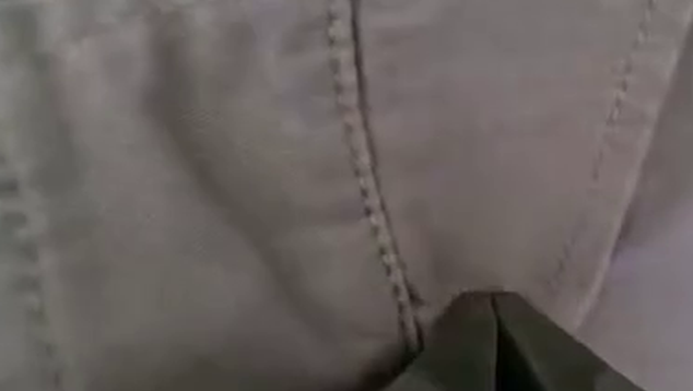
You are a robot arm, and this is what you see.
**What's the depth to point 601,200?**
I'd say 11.0 cm.

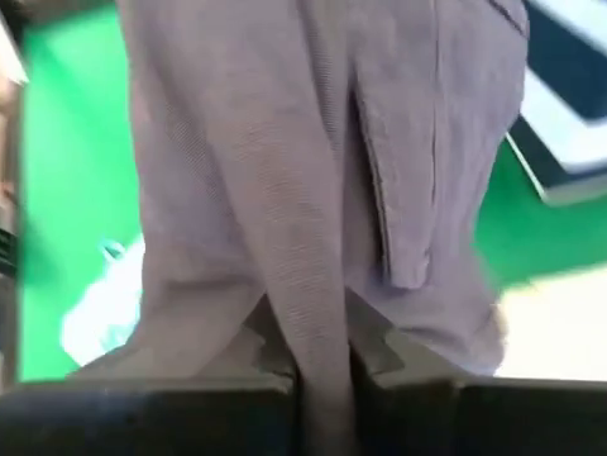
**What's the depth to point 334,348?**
I'd say 7.2 cm.

